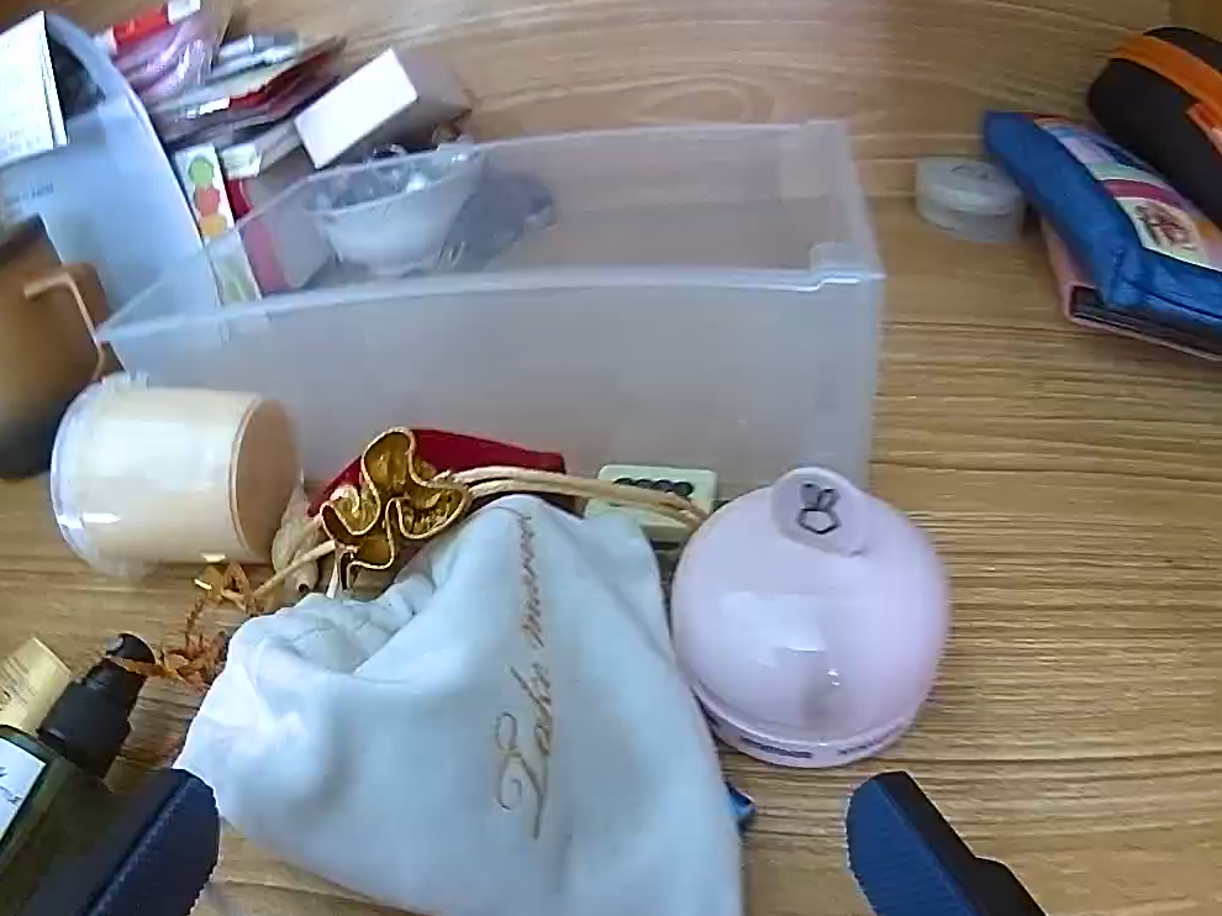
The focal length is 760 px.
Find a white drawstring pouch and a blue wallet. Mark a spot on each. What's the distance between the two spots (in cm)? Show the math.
White drawstring pouch: pixel (493, 737), depth ≈ 12.2 cm
Blue wallet: pixel (1147, 243), depth ≈ 18.9 cm
Difference in the image plane ≈ 27.3 cm
Depth difference = 18.9 − 12.2 = 6.7 cm
Straight-line distance = √(difference in the image plane² + depth difference²) = √(27.3² + 6.7²) = 28.1 cm
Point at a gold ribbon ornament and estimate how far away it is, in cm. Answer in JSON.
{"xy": [394, 496], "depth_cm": 16.7}
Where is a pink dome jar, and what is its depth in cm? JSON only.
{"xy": [814, 620], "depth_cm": 13.3}
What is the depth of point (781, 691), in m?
0.135
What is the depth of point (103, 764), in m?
0.166
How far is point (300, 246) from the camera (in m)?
0.338
